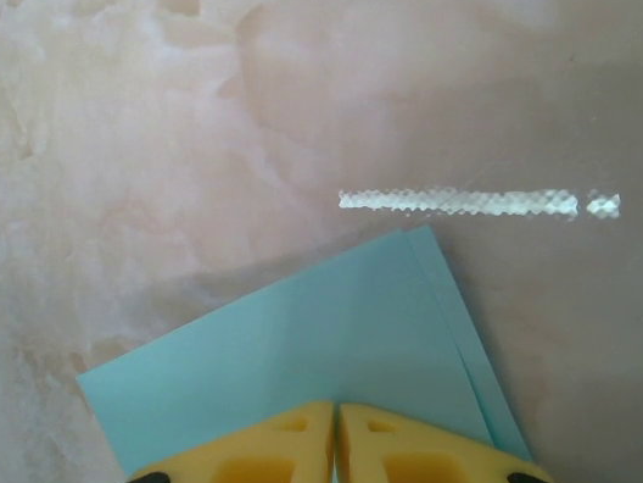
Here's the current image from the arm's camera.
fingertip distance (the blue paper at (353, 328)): 2 centimeters
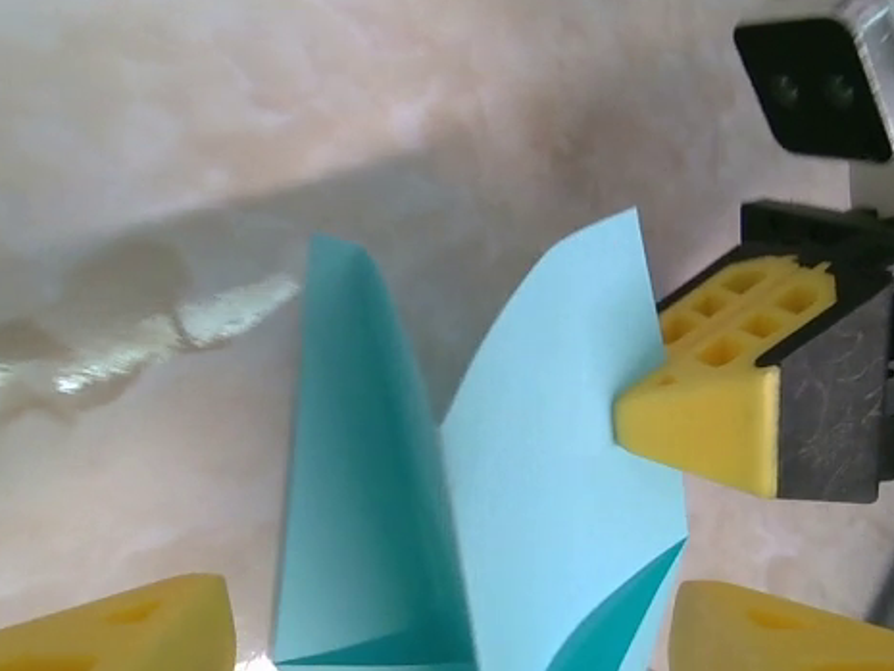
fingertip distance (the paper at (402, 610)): 10 centimeters
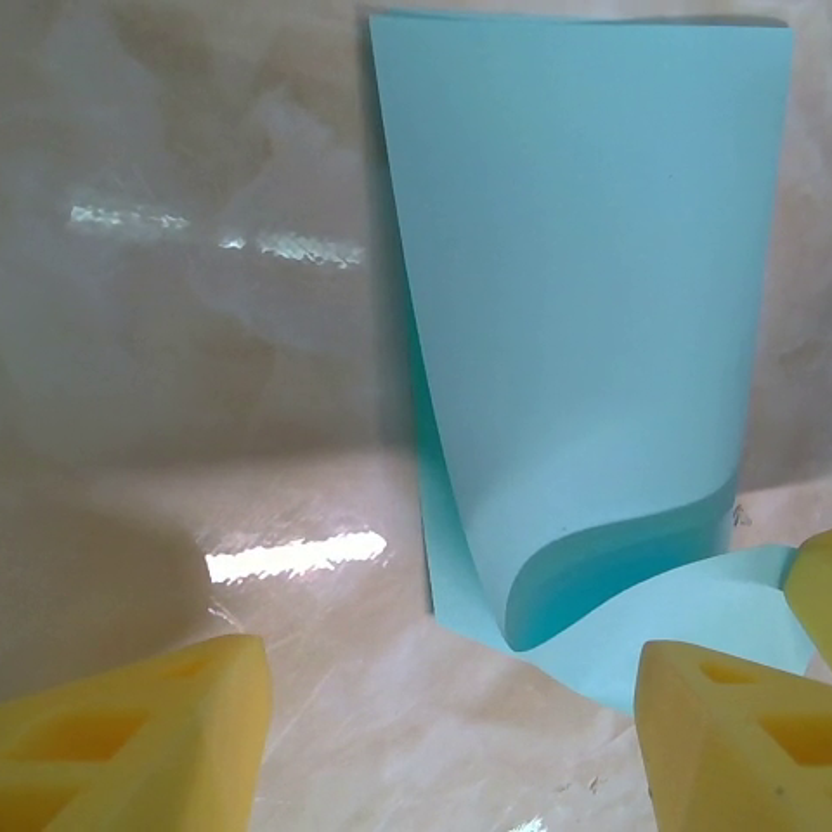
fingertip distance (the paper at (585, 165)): 8 centimeters
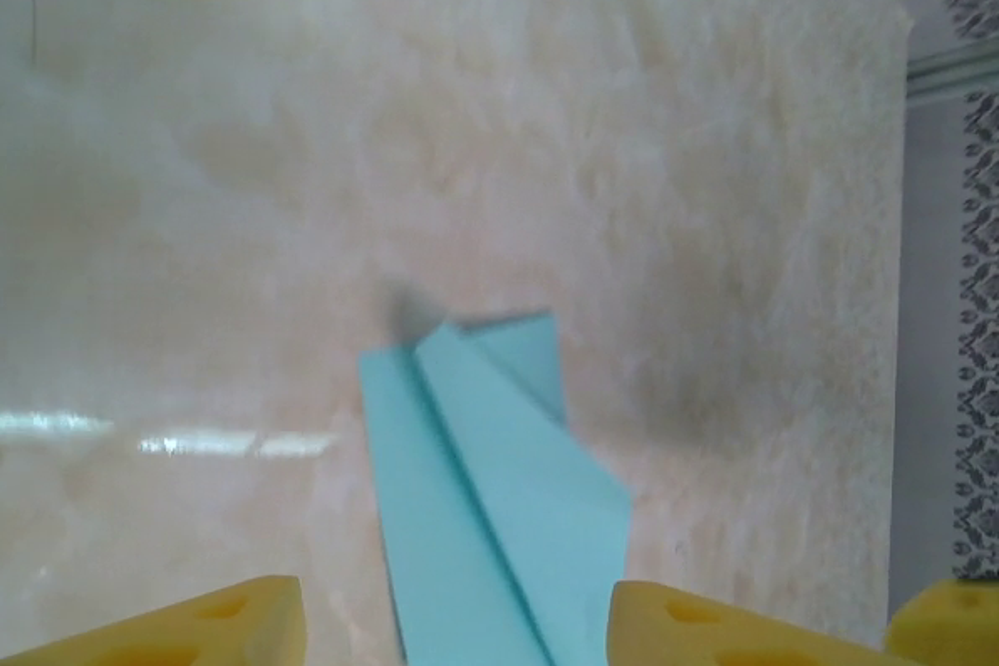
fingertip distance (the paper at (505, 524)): 15 centimeters
